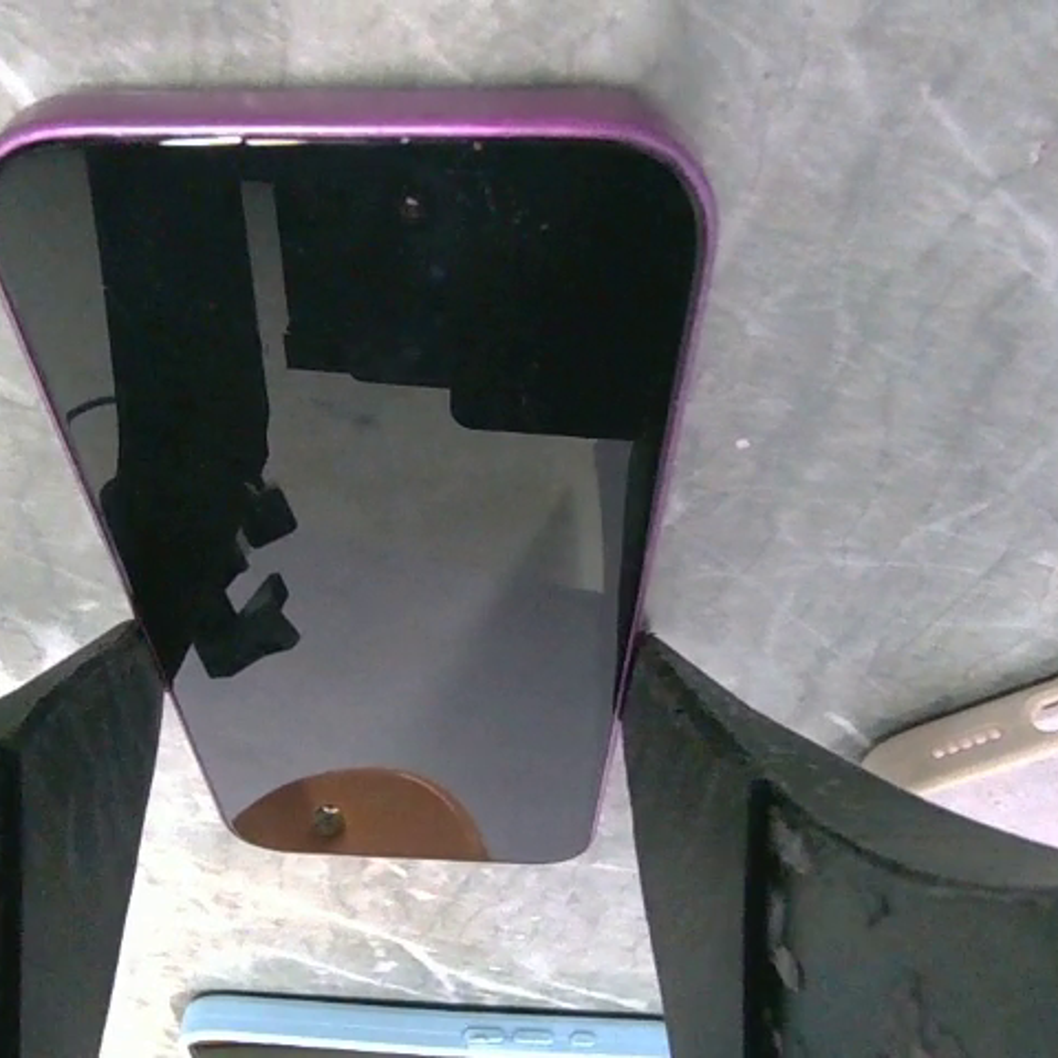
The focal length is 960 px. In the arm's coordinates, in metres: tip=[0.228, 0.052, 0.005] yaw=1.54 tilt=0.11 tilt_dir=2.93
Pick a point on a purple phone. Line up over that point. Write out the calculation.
Purple phone: at (351, 287)
Going straight down, the gripper lands at: (397, 646)
Error right in the image ≈ -0.003 m
Error up in the image ≈ 0.067 m
Image right, in the arm's axes = (cos(yaw), sin(yaw)) = (cos(1.54), sin(1.54)) = (0.031, 1.000)
Image up, in the arm's axes = (-sin(yaw), cos(yaw)) = (-1.000, 0.031)
Move = error right × image right + error up × image up = -0.003 × (0.031, 1.000) + 0.067 × (-1.000, 0.031) = (-0.067, -0.001) m
Target = tip + move = (0.228, 0.052) + (-0.067, -0.001) = (0.161, 0.051) m
Length of the move = √((-0.067)² + (-0.001)²) = 0.067 m
Lined up already (within 0.02 m)? 0.067 ≥ 0.02, so no
